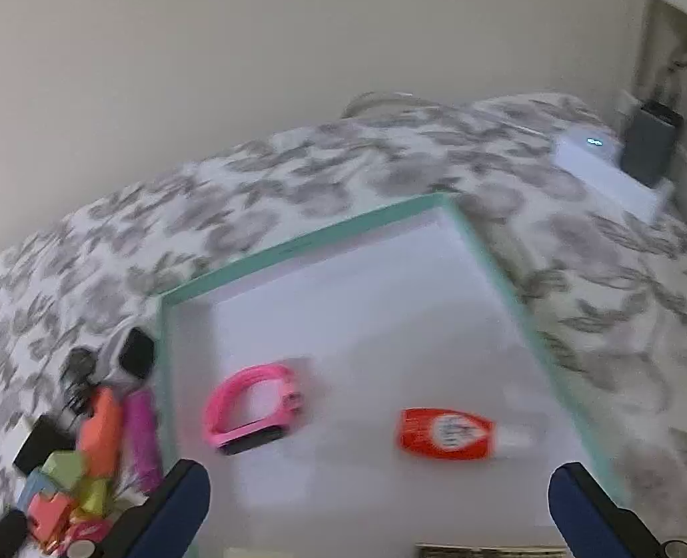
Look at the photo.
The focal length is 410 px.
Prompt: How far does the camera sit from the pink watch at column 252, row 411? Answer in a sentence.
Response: The camera is separated from the pink watch at column 252, row 411 by 25.0 centimetres.

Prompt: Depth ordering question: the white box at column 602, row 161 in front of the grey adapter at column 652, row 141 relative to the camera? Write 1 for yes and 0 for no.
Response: 0

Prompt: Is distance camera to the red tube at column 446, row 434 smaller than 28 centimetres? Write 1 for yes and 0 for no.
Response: 1

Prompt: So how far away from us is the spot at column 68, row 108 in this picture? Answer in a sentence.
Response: The distance from the camera to the spot at column 68, row 108 is 40.4 centimetres.

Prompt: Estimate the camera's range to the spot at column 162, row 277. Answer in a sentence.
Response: The depth of the spot at column 162, row 277 is 34.8 centimetres.

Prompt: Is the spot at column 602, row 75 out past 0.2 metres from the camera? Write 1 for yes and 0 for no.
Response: 1

